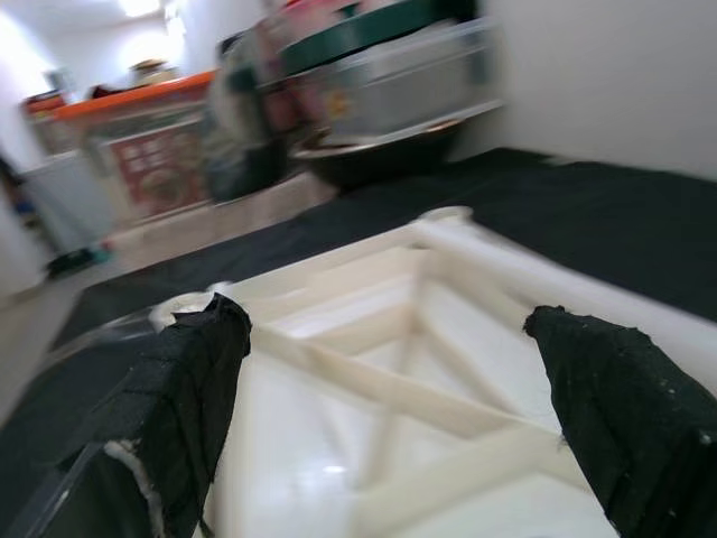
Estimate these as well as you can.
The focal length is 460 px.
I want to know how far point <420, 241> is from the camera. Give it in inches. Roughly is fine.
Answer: ~21 in.
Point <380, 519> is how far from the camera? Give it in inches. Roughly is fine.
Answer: ~10 in.
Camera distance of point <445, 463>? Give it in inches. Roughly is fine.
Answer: ~10 in.
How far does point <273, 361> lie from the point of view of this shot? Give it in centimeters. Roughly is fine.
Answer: ~41 cm.
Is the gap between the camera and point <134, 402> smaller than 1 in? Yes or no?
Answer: No.
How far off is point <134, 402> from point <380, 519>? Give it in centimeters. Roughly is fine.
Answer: ~23 cm.
